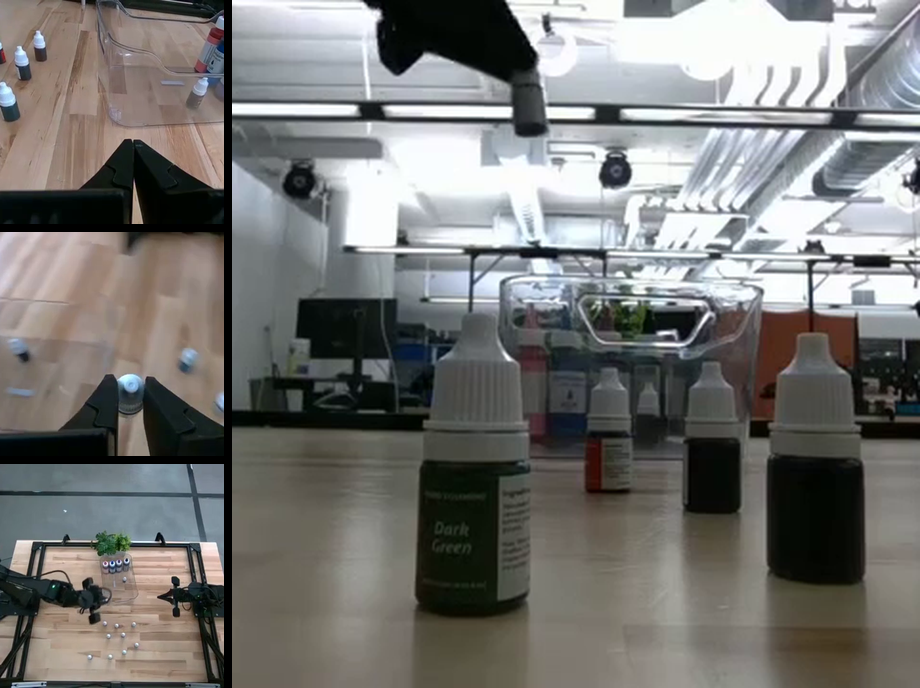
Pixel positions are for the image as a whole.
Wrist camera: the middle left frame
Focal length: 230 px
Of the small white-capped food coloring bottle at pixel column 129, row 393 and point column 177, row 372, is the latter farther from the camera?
Yes
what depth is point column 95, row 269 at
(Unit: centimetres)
The depth is 45.6cm.
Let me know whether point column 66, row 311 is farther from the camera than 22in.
No
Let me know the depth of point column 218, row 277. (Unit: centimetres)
Roughly 43.0cm from the viewpoint.
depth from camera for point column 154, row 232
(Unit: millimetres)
Somewhere near 508mm.
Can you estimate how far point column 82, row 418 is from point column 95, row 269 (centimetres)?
42.5cm
